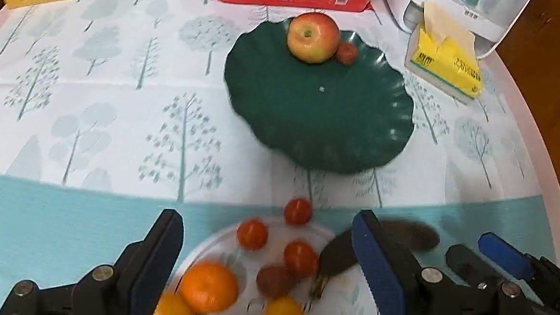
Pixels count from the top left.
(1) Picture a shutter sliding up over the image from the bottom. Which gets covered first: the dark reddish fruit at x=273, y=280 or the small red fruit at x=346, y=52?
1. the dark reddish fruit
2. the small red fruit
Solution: 1. the dark reddish fruit
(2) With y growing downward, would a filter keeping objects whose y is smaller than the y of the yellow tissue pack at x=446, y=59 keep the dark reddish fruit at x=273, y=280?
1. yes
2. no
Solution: 2. no
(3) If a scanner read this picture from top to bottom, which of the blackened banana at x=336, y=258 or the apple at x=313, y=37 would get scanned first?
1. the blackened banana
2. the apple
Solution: 2. the apple
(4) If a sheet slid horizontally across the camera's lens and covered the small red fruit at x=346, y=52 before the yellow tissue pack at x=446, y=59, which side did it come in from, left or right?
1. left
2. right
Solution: 1. left
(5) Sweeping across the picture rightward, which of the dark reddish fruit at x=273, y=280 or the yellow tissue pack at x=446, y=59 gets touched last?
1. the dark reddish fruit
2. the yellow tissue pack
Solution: 2. the yellow tissue pack
